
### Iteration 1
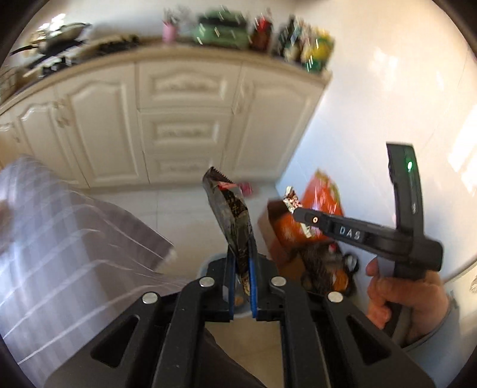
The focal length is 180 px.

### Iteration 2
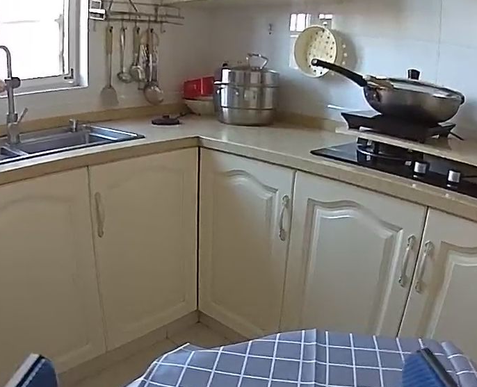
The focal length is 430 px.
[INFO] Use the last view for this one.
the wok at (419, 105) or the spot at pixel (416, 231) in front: the spot at pixel (416, 231)
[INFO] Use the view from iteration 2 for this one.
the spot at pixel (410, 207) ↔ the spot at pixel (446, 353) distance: 0.555 meters
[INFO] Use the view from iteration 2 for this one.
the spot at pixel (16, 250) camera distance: 1.063 meters
